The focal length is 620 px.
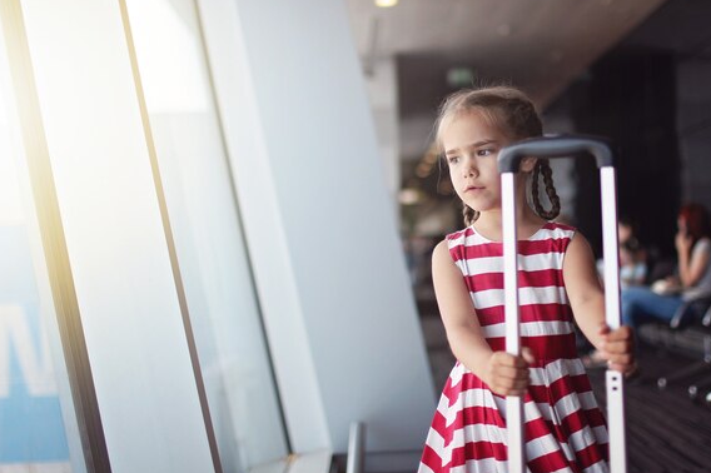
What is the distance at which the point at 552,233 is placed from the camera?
1.23 m

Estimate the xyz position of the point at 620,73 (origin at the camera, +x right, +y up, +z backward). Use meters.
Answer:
(2.97, 1.83, -6.95)

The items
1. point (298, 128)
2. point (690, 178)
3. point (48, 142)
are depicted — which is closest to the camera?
point (48, 142)

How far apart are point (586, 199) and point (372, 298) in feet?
20.3

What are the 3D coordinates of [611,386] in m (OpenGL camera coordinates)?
(0.42, -0.25, -1.03)

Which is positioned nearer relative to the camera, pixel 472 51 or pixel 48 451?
pixel 48 451

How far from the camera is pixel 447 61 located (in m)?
7.67

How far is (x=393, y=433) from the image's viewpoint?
289 centimetres

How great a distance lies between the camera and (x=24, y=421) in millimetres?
1192

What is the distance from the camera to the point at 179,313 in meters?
1.68

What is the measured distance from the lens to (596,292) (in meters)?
1.19

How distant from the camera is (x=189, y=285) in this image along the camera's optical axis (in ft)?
6.37

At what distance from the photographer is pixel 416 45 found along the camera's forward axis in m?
6.95

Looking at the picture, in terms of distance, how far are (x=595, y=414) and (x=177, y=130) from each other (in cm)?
160

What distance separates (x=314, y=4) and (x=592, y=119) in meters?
6.10

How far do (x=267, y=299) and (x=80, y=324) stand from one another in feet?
4.73

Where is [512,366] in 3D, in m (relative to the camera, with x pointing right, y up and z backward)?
(0.26, -0.21, -1.03)

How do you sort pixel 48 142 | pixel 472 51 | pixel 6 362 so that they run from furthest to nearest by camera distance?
pixel 472 51
pixel 48 142
pixel 6 362

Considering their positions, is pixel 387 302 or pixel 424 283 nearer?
pixel 387 302

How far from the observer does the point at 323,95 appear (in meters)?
2.64

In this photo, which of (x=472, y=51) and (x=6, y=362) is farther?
(x=472, y=51)

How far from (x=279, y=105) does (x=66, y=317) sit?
1484 millimetres

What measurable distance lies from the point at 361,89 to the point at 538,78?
671 centimetres
